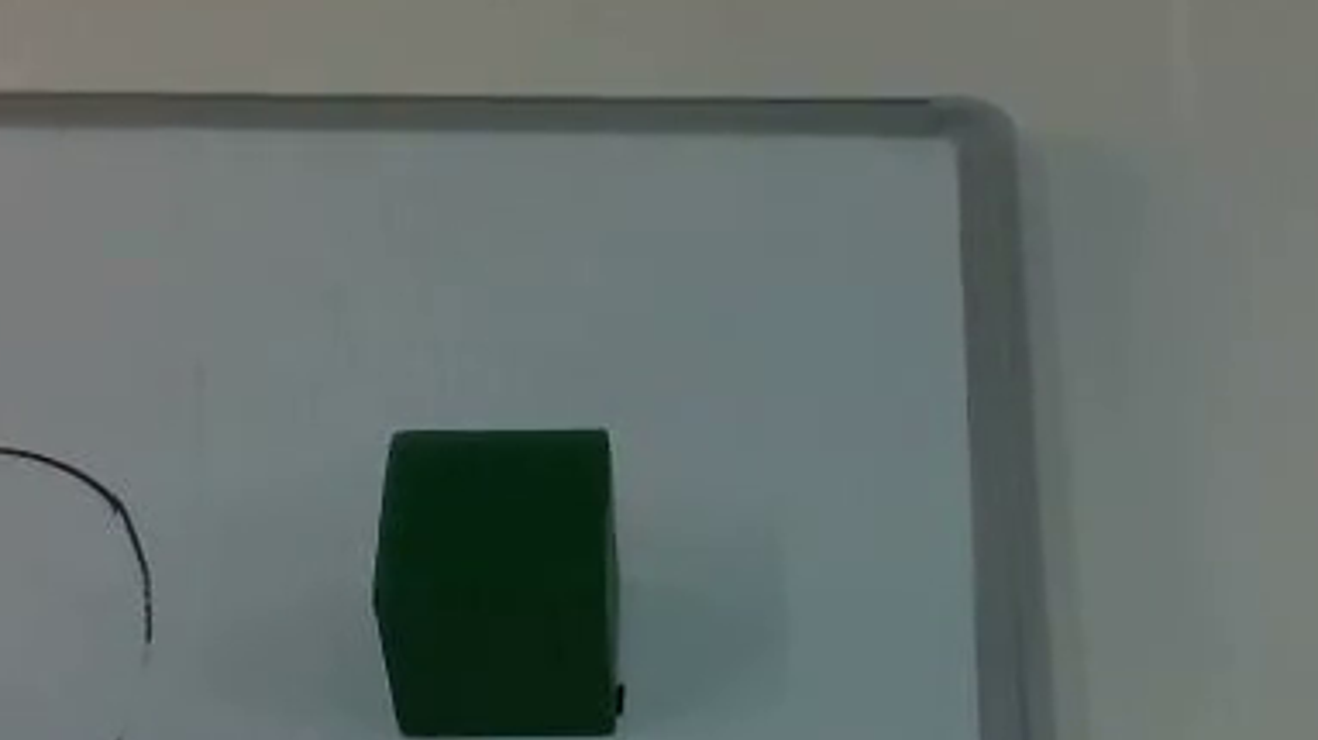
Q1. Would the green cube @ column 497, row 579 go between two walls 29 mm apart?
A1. no

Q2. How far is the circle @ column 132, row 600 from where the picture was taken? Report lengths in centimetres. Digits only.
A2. 50.0

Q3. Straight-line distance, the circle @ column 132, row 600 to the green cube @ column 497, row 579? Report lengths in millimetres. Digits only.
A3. 116

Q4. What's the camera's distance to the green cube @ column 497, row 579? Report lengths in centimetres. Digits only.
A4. 43.0

